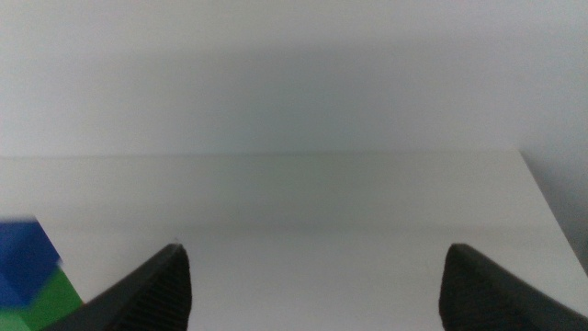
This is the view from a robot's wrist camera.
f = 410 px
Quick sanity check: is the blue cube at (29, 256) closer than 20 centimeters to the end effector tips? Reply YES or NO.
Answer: NO
